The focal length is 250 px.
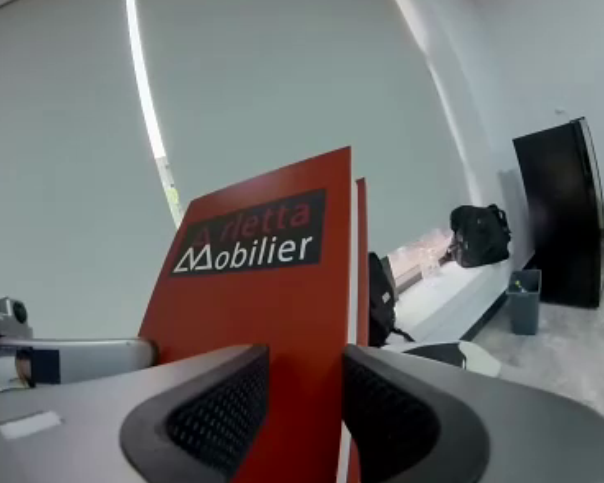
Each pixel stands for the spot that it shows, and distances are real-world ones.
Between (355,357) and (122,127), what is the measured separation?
106.7 centimetres

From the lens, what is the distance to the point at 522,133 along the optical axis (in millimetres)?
1581

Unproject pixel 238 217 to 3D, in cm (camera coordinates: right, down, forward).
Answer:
(-4.2, -1.5, 16.1)

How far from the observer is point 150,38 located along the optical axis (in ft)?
2.467

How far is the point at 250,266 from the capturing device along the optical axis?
142 millimetres

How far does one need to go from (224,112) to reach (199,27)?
44.6 cm

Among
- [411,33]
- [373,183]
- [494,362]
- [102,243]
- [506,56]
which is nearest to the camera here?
[494,362]

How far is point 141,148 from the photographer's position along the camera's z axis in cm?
79.4

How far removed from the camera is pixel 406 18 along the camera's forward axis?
1.309m

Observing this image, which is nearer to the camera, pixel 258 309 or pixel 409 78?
pixel 258 309

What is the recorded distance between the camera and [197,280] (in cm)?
15.3

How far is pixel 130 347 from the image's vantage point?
0.136 m

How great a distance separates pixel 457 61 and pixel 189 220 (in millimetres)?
1924

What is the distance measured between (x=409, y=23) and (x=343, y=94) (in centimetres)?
101.6

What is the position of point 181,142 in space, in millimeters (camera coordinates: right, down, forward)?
(-459, -371, 845)

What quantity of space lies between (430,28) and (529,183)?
1226mm

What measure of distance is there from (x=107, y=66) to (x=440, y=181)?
5.964 feet

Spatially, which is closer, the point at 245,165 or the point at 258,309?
the point at 258,309

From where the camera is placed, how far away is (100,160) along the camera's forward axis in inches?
29.07

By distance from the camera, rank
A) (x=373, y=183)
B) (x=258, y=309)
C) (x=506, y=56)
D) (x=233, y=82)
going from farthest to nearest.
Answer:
(x=506, y=56) → (x=373, y=183) → (x=233, y=82) → (x=258, y=309)

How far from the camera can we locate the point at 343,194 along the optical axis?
139mm

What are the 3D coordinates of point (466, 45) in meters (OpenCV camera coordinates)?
(1.205, -1.401, 1.288)

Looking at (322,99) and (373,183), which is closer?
(322,99)
